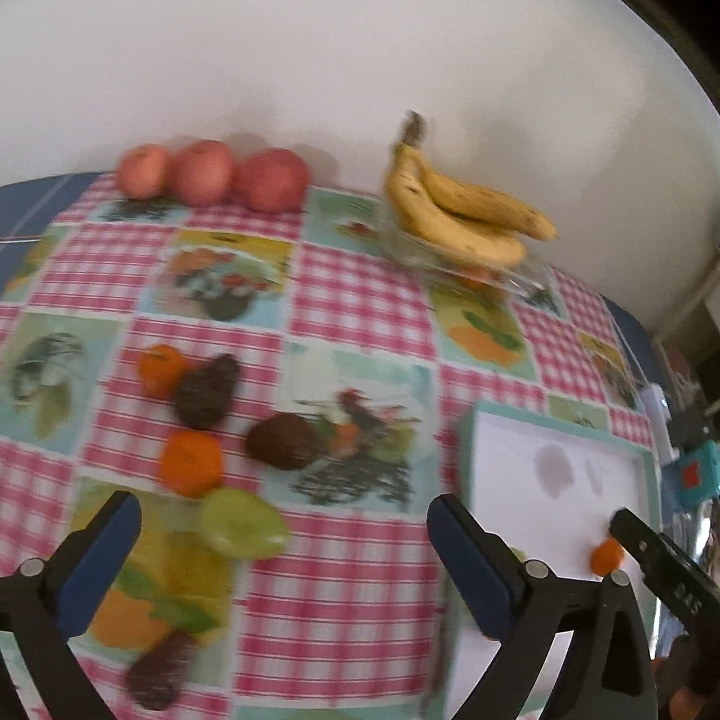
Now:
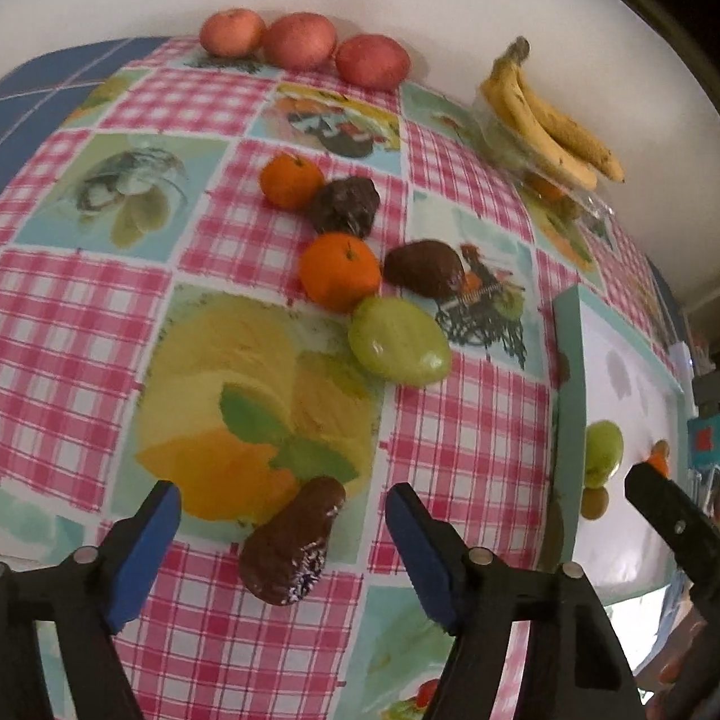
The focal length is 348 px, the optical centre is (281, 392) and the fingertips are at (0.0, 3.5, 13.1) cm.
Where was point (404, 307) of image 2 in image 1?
[239, 499]
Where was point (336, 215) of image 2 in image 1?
[186, 414]
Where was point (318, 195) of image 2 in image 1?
[181, 386]
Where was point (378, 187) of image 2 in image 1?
[251, 351]
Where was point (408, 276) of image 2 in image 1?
[264, 453]
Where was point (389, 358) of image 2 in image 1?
[229, 543]
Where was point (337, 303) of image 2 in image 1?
[190, 494]
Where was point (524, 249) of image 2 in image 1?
[422, 371]
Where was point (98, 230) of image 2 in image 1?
[27, 420]
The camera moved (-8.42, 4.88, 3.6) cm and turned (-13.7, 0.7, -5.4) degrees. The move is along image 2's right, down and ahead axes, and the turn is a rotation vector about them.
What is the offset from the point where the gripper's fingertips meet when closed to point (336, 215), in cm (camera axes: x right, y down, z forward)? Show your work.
In image 1: (186, 414)
Lens distortion: noticeable, but triangulation still works here
Corrected for the turn = (186, 414) rotated by (13.7, -0.7, 5.4) degrees = (182, 321)
Parallax in x = 182 - 336 = -154 px
Pixels from centre = 182 - 281 = -99 px
Depth = (focal length * move right - pixels from centre * move ahead) / parallax = (348 * (-8.42) - (-99) * 3.6) / (-154) = (-2930.16 - (-356.4)) / (-154) = -2573.76 / (-154) = 16.7 cm
Right of the camera: about 3.0 cm
Down from the camera: about -9.5 cm
Offset = (right, down, depth) - fingertips = (3.0, -9.5, 16.7) - (0.0, 3.5, 13.1) = (3.0, -13.0, 3.6) cm
Is that point where the fingertips would close? no
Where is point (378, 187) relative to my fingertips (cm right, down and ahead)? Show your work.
In image 1: (251, 351)
Lens distortion: too large to triangulate
Estimated depth: about 20.1 cm
Right of the camera: about 6.6 cm
Down from the camera: about -14.0 cm
Offset = (right, down, depth) - fingertips = (6.6, -14.0, 20.1) - (0.0, 3.5, 13.1) = (6.6, -17.5, 7.0) cm
Is that point where the fingertips would close? no
